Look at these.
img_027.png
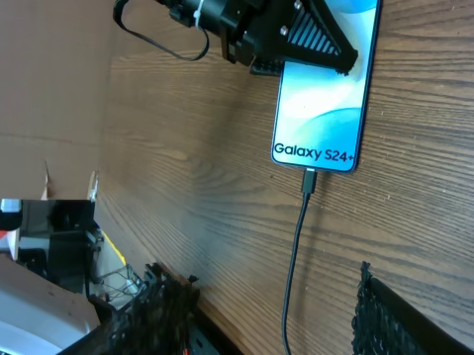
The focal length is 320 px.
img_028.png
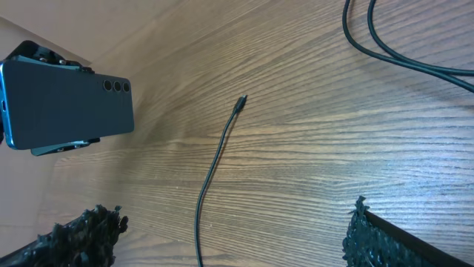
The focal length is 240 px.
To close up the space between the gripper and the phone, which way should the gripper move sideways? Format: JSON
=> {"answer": "left"}
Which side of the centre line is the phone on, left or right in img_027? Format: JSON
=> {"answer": "right"}
